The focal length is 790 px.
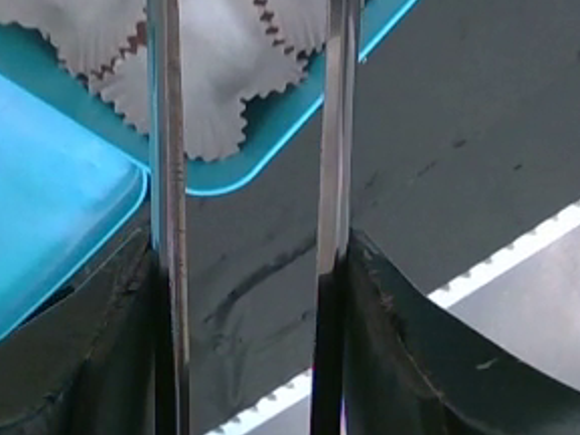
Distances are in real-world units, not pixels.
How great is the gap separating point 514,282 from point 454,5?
0.133 metres

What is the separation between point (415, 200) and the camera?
1.070 ft

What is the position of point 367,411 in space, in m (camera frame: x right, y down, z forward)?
(0.010, 0.025, 0.106)

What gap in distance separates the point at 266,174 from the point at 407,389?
0.239 m

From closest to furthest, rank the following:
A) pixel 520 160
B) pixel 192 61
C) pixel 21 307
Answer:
pixel 192 61, pixel 520 160, pixel 21 307

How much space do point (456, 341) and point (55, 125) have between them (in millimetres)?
236

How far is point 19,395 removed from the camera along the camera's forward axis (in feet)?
0.244

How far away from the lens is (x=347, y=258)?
0.129 m

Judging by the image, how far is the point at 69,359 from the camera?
86 millimetres

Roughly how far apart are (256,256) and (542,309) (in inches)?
5.26

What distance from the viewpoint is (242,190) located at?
0.318m

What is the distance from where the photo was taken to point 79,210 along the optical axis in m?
0.320

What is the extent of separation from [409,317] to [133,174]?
22.7cm

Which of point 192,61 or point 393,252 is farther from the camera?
point 393,252

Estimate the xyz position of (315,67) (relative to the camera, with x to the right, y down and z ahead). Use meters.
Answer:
(0.008, -0.050, 0.261)

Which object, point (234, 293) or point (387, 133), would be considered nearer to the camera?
point (387, 133)

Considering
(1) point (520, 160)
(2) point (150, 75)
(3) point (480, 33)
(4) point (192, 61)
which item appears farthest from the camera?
(1) point (520, 160)

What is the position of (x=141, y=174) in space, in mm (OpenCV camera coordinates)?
(-59, -17, 310)

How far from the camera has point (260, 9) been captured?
254 mm

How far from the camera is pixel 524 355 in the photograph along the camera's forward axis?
38.0 cm

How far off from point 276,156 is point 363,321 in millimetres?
208

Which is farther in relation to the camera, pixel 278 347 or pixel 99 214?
pixel 278 347

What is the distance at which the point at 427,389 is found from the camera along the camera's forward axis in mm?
77
